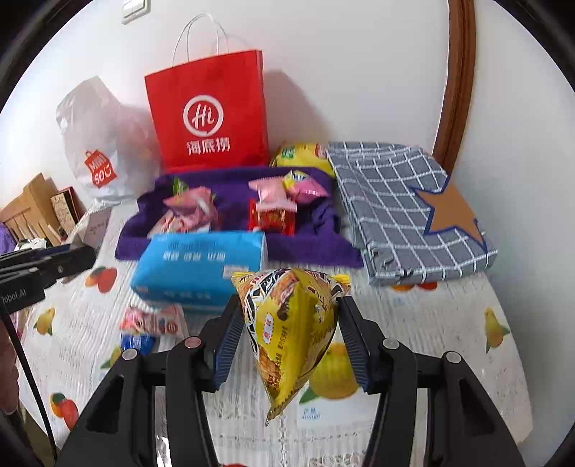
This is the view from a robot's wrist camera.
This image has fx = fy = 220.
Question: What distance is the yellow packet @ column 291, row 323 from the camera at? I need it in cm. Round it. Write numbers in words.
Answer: eight centimetres

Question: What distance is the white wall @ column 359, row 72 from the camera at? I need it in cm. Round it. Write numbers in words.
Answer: thirty-seven centimetres

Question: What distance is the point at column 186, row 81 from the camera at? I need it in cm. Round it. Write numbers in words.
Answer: twenty-eight centimetres

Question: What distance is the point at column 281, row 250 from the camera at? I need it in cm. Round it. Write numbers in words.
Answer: twenty-eight centimetres

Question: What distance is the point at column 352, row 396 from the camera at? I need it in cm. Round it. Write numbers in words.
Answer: seventeen centimetres

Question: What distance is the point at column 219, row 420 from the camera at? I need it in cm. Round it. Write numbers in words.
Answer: fifteen centimetres

